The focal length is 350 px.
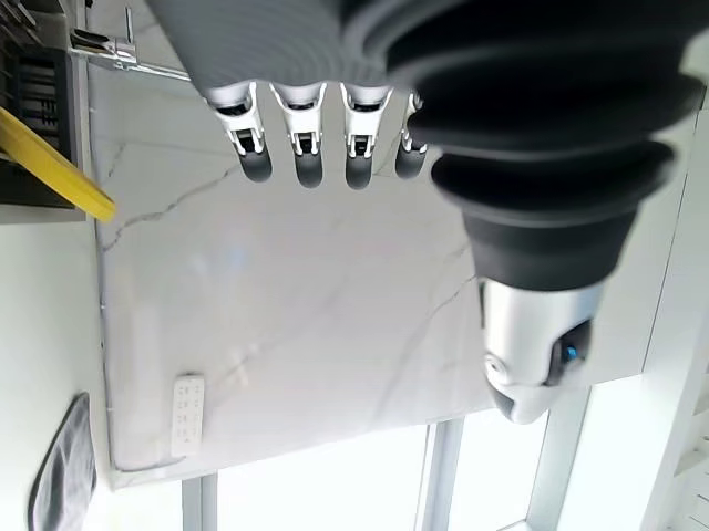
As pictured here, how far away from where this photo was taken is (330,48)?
0.205 feet

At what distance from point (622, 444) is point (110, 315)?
1.93 m

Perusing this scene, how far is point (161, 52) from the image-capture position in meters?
0.73

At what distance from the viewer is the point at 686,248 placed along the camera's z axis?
1.39 m

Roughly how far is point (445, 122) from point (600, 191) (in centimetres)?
3.1

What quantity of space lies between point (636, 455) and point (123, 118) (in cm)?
209.4

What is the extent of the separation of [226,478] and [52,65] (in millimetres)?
1105

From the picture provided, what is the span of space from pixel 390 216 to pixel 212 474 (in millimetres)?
838

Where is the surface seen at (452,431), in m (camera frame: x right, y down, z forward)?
(0.408, 0.646, 1.515)

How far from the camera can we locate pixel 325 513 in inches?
51.01

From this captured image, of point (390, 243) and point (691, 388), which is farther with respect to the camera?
point (691, 388)

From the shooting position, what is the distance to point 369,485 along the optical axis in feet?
4.47

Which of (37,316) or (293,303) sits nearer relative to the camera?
(37,316)

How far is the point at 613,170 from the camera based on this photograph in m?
0.06

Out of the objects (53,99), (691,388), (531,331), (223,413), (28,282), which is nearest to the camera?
(531,331)

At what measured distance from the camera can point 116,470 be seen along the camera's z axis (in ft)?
2.57

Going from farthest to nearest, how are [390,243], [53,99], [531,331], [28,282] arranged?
[390,243]
[53,99]
[28,282]
[531,331]

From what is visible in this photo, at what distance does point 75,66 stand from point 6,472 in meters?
0.60

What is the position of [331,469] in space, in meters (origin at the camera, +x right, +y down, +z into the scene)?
(-0.101, 0.680, 1.274)

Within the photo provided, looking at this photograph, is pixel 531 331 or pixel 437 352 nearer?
pixel 531 331

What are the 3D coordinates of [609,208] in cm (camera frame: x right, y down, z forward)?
(4.7, -1.4, 6.5)

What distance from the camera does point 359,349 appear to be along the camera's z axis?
101.9cm

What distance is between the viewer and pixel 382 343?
1.05 meters
